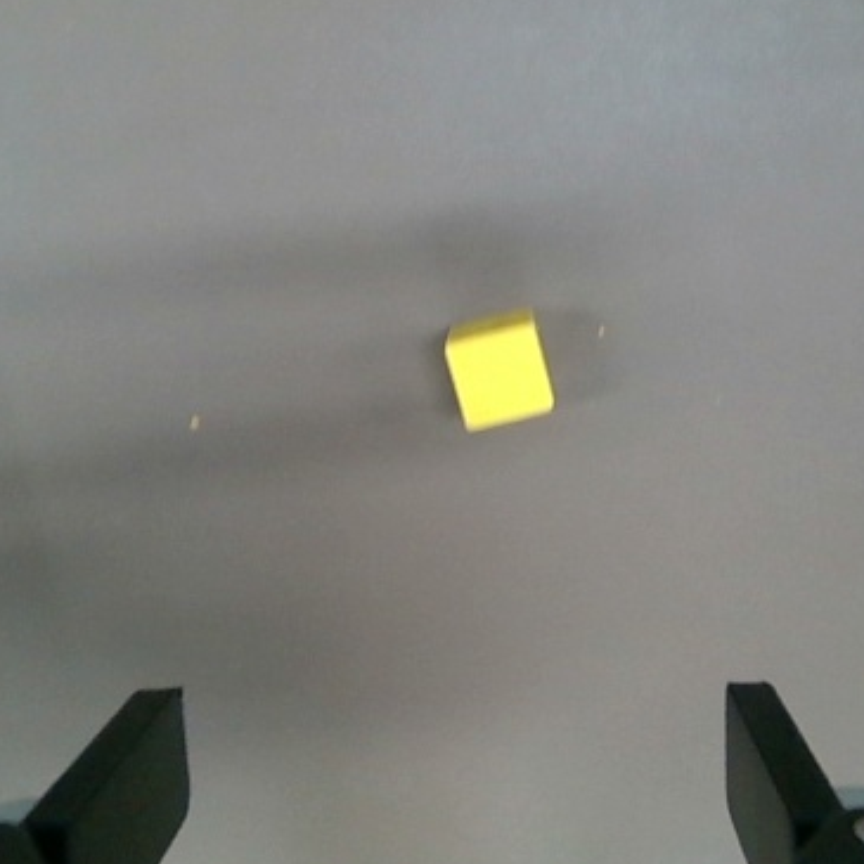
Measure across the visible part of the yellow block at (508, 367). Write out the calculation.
True size ≈ 4.9 cm
Endpoints: (454, 381), (543, 359)
Size in the image = √((543 - 454)² + (381 - 359)²) = 92 px
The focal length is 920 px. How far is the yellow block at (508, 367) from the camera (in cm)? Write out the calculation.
Depth = focal length × true size / size in the image = 920 × 4.9 / 92 = 49.0 cm
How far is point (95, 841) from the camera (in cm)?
11.7
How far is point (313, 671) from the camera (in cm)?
59.0
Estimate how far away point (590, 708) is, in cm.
59.7
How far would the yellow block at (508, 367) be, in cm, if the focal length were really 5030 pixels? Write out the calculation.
Depth = focal length × true size / size in the image = 5030 × 4.9 / 92 = 267.9 cm
